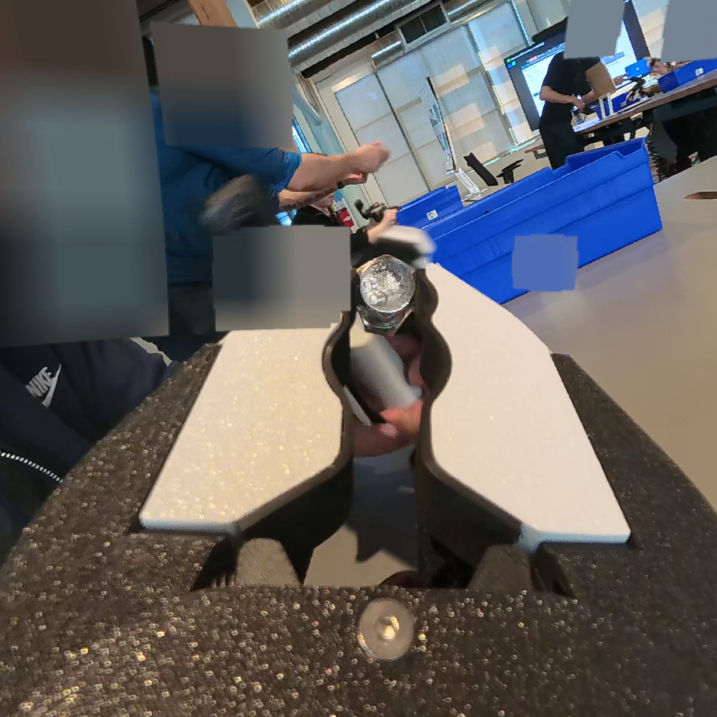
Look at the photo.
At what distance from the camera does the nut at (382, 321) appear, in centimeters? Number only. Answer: 13.6
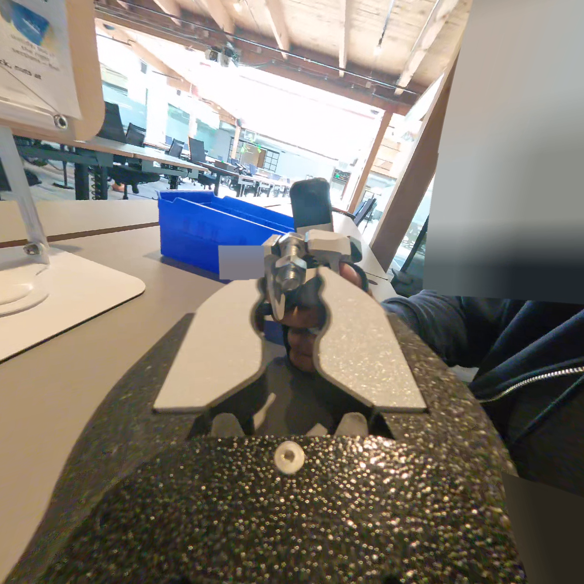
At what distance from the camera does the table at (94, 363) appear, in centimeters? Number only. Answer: 19.7
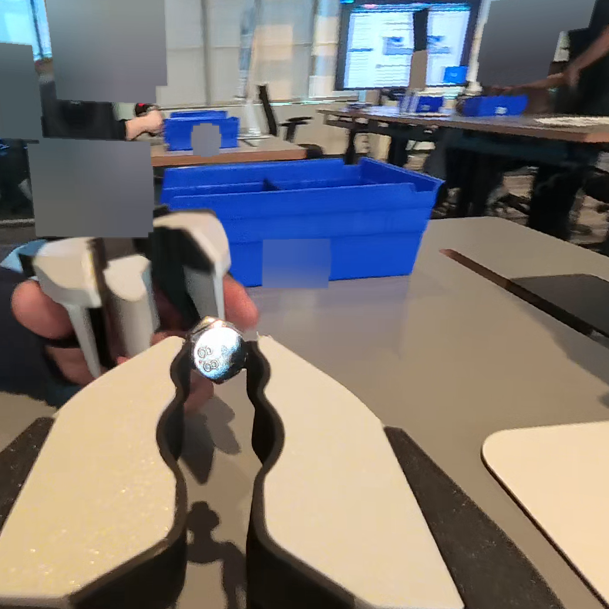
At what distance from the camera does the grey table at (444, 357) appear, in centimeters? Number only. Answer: 40.8
